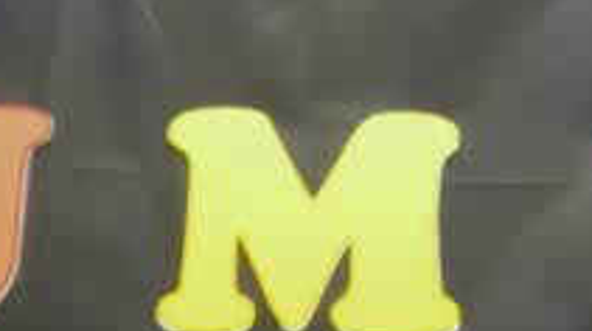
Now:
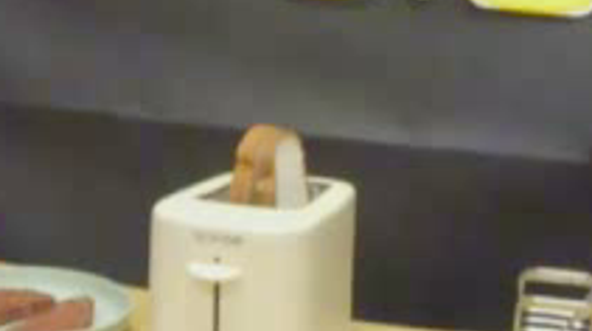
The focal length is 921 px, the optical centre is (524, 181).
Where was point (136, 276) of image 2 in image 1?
out of view
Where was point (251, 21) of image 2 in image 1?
out of view
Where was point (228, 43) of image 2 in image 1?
out of view
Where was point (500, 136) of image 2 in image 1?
out of view
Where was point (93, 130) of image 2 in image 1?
out of view
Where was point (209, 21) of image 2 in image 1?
out of view
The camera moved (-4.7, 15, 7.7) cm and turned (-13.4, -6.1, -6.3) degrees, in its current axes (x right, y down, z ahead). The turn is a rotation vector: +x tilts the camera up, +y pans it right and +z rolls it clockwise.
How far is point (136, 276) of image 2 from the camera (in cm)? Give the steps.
In image 1: out of view, so can't triangulate
Estimated depth ≈ 95.8 cm
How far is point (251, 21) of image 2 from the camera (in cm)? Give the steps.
In image 1: out of view, so can't triangulate
Estimated depth ≈ 95.1 cm
